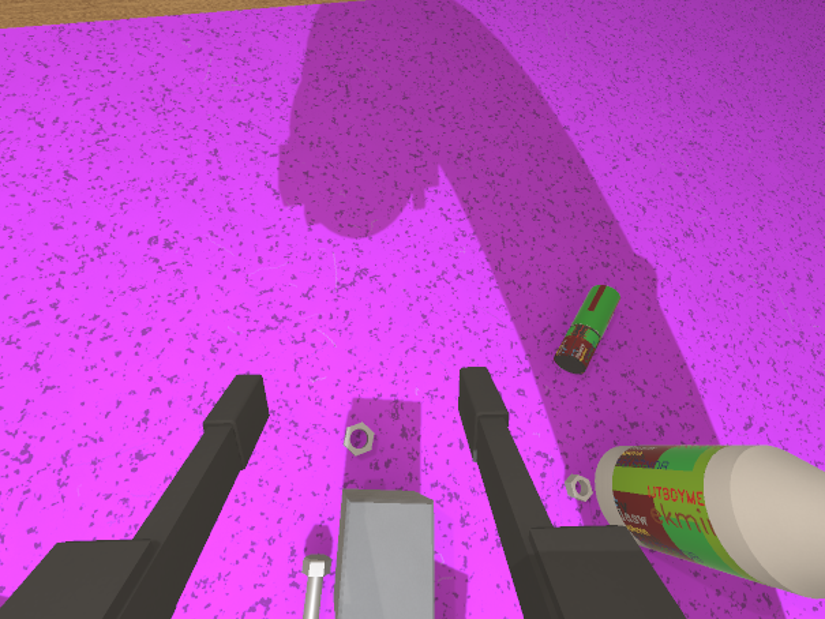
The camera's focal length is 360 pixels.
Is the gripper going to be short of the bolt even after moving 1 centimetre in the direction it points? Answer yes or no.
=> yes
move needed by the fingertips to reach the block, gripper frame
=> Estimate: 0.7 centimetres right, 9.5 centimetres down and 1.2 centimetres forward.
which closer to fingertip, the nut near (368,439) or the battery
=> The nut.
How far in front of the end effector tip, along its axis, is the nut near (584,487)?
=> The nut near (584,487): 7.1 centimetres.
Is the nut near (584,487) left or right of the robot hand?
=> The nut near (584,487)? right.
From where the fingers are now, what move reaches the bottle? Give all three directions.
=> Estimate: 15.3 centimetres right, 7.3 centimetres down and 1.7 centimetres forward.
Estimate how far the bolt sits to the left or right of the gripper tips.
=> Should be 2.8 centimetres left.
